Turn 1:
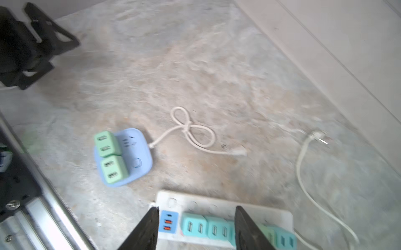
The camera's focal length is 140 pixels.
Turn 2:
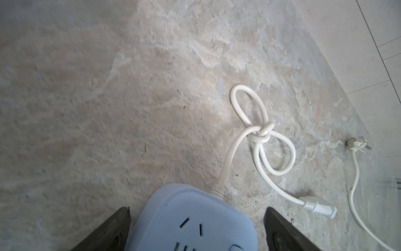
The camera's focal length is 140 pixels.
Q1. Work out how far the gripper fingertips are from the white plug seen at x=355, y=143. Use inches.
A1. 17.1 inches.

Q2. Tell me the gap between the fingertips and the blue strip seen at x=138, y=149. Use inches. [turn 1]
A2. My estimate: 8.9 inches.

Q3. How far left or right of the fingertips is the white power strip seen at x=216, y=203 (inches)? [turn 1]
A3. About 1.8 inches right.

